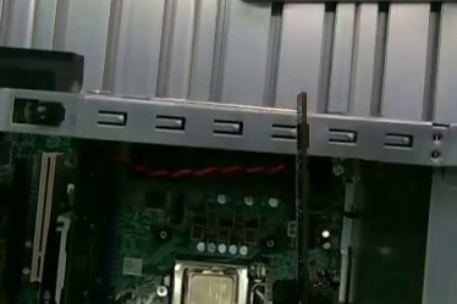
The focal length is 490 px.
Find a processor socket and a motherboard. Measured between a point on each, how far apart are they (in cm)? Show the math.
Processor socket: pixel (208, 289), depth ≈ 33.3 cm
Motherboard: pixel (130, 249), depth ≈ 33.8 cm
Gap in the image plane ≈ 6.1 cm
Depth gap = 33.8 − 33.3 = 0.5 cm
Straight-line distance = √(gap in the image plane² + depth gap²) = √(6.1² + 0.5²) = 6.1 cm
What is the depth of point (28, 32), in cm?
35.3
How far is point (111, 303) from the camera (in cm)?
33.6
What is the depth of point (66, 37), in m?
0.353
